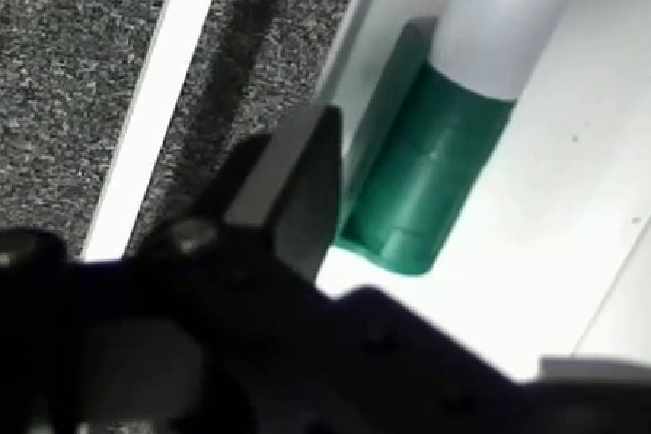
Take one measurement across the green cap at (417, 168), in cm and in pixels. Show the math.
Actual size ~ 1.6 cm
Endpoints: (379, 148), (468, 195)
Size in the image = sqrt((468 - 379)**2 + (195 - 148)**2) = 101 px
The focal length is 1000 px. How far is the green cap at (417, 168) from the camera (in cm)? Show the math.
Distance = focal length * actual size / size in the image = 1000 * 1.6 / 101 = 15.8 cm
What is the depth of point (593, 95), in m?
0.174
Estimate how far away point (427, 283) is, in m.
0.183
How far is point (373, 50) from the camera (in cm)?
15.8
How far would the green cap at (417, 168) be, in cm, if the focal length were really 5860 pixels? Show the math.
Distance = focal length * actual size / size in the image = 5860 * 1.6 / 101 = 92.8 cm
